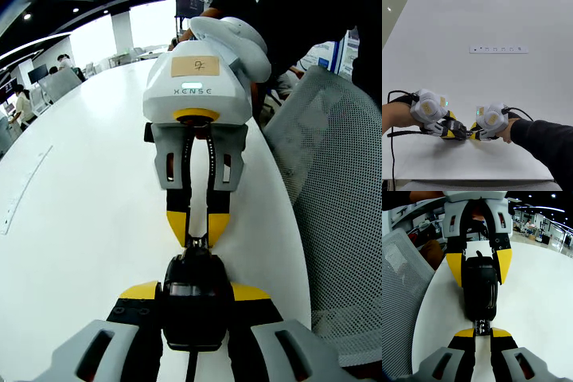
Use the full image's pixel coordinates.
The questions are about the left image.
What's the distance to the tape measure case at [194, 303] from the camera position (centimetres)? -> roughly 8.4 centimetres
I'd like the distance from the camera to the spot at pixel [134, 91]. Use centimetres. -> roughly 57.8 centimetres
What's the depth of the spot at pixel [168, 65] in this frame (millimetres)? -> roughly 75 millimetres
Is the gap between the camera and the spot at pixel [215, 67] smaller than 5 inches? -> yes
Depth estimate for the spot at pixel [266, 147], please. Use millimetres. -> roughly 303 millimetres
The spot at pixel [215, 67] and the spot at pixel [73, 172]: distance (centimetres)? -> roughly 34.4 centimetres
